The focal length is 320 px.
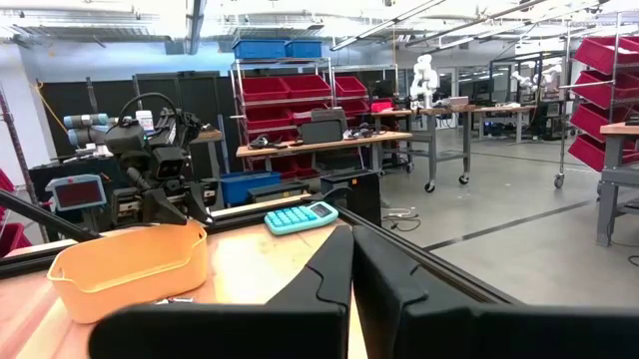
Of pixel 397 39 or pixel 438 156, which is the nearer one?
pixel 438 156

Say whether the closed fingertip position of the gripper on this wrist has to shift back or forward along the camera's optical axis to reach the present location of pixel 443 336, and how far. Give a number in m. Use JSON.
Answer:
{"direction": "back", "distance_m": 0.065}

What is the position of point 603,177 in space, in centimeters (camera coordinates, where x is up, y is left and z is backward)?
(2.3, -195.2, -220.1)

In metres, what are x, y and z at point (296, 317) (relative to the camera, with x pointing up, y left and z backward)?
(-0.015, 0.003, -0.034)

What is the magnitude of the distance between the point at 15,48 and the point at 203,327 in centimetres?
588.1

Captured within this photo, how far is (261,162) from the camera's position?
355.2cm

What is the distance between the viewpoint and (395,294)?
6.2cm

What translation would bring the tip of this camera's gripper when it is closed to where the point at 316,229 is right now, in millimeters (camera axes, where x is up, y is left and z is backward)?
(-90, 22, -597)

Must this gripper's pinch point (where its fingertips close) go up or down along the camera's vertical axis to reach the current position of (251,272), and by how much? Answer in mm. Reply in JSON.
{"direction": "down", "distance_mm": 139}

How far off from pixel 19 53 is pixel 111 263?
17.661 ft

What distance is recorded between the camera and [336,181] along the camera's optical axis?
105.27 inches

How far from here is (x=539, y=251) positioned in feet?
7.36

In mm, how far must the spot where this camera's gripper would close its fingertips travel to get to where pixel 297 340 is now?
75

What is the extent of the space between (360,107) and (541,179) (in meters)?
2.40

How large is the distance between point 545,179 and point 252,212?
13.999 feet

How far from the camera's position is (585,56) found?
2.93 m

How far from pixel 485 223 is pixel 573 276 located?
0.91 meters

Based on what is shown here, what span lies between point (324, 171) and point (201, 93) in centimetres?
175.7

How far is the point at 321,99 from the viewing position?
365.2 centimetres

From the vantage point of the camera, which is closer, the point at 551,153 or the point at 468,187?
the point at 468,187

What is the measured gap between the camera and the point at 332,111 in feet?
10.91

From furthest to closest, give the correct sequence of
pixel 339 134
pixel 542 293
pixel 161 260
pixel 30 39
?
pixel 30 39, pixel 339 134, pixel 542 293, pixel 161 260

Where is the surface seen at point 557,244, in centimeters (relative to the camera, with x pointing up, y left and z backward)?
(-47.2, -172.7, -232.9)

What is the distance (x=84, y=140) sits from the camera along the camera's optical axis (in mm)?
2588

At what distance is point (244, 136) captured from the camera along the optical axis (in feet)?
11.64

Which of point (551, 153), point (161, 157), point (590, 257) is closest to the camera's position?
point (161, 157)

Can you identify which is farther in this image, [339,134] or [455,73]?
[455,73]
